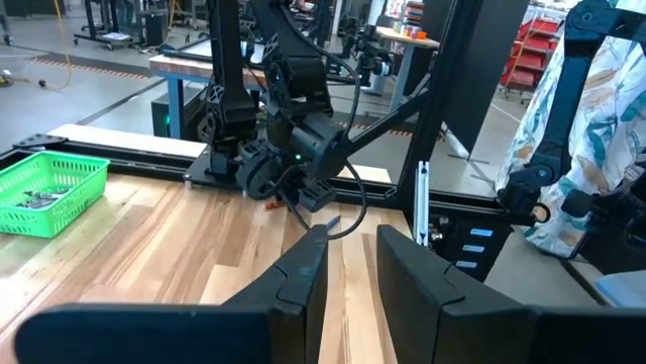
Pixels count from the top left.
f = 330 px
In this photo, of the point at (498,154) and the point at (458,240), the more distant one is the point at (498,154).
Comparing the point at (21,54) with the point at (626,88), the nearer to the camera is the point at (626,88).
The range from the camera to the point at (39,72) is 3.58 meters.
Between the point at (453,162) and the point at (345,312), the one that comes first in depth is the point at (345,312).
